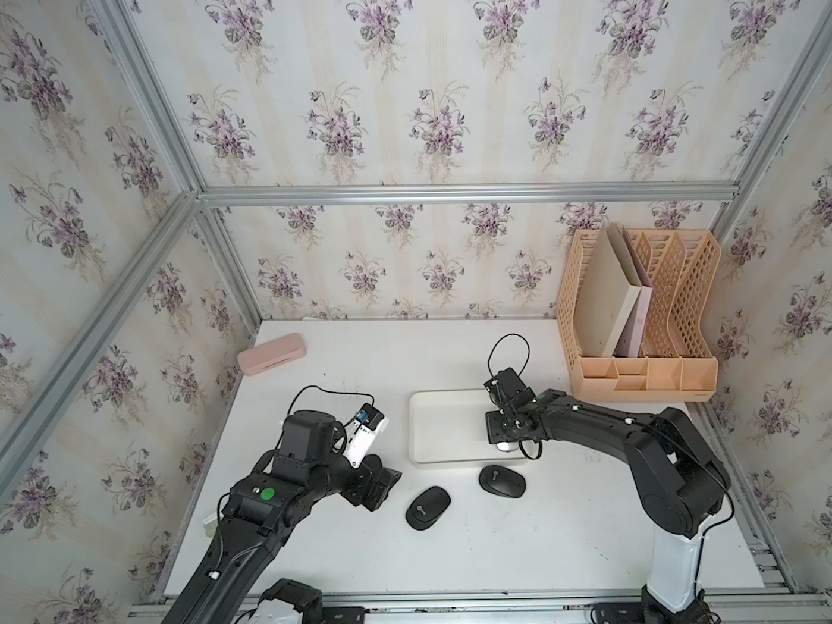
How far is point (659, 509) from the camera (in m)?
0.525
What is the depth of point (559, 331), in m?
1.206
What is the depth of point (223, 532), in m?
0.483
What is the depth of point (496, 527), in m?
0.865
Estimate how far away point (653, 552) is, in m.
0.614
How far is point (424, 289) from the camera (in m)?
1.199
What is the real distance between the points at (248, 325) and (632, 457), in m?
1.076
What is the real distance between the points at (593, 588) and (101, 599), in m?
0.837
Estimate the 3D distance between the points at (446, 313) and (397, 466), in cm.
49.0
